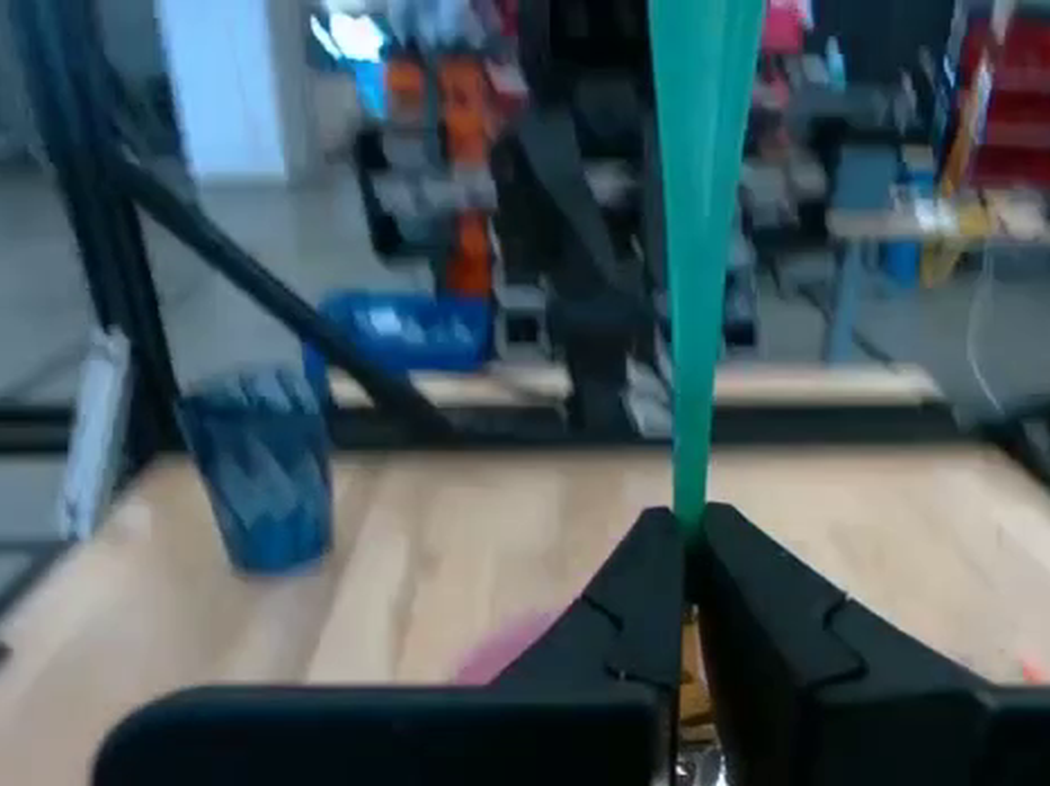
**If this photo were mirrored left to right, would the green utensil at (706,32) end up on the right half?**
no

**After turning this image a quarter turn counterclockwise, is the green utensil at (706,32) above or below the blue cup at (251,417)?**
above

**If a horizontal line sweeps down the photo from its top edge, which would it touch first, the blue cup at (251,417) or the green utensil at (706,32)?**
the green utensil

